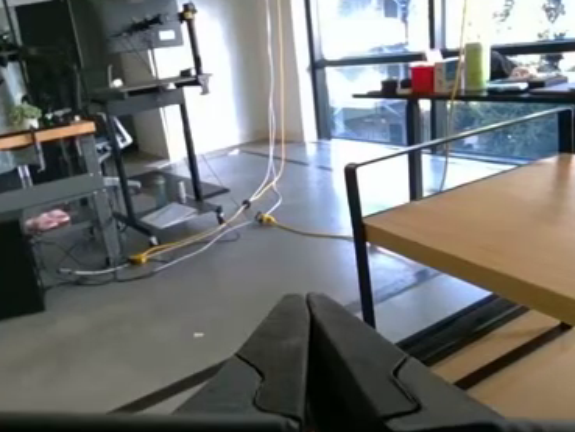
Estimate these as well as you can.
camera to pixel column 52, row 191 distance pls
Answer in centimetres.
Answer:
257.8 cm
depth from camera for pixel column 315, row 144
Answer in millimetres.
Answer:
4827 mm
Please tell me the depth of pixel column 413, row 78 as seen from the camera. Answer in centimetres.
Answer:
277.8 cm
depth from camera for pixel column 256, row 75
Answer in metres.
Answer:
4.768 m
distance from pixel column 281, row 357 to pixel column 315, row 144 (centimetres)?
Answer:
481.2 cm
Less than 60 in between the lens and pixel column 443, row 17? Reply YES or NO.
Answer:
NO
